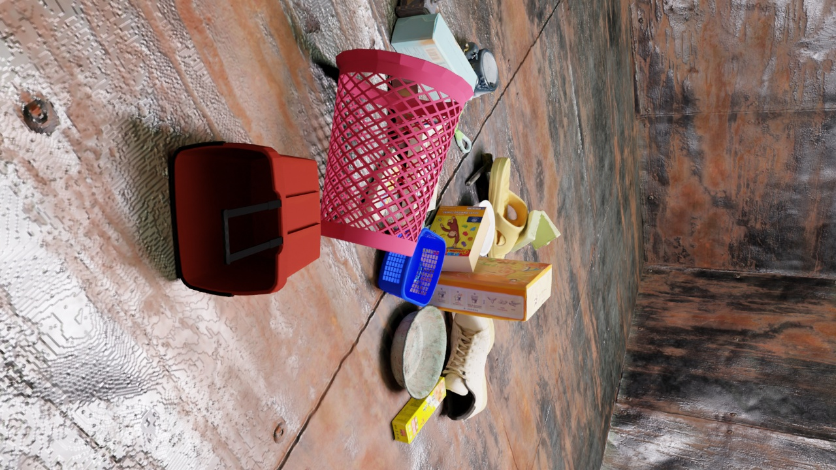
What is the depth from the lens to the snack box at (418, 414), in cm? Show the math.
Edges: (442, 376), (395, 439)
Actual size across the line of sight ≈ 13.8 cm
Size in the image = √((442 − 395)² + (439 − 376)²) = 79 px
Focal length ≈ 600 px
Depth = focal length × actual size ÷ size in the image = 600 × 13.8 ÷ 79 = 104.8 cm
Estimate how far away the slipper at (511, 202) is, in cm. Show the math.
Edges: (503, 157), (503, 258)
Actual size across the line of sight ≈ 21.8 cm
Size in the image = 258 − 157 = 101 px
Depth = focal length × actual size ÷ size in the image = 600 × 21.8 ÷ 101 = 129.5 cm
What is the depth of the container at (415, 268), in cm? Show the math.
Edges: (427, 227), (399, 298)
Actual size across the line of sight ≈ 11.8 cm
Size in the image = √((427 − 399)² + (298 − 227)²) = 76 px
Depth = focal length × actual size ÷ size in the image = 600 × 11.8 ÷ 76 = 93.2 cm
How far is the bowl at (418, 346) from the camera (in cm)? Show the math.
Edges: (427, 305), (415, 398)
Actual size across the line of sight ≈ 15.8 cm
Size in the image = √((427 − 415)² + (398 − 305)²) = 94 px
Depth = focal length × actual size ÷ size in the image = 600 × 15.8 ÷ 94 = 100.9 cm
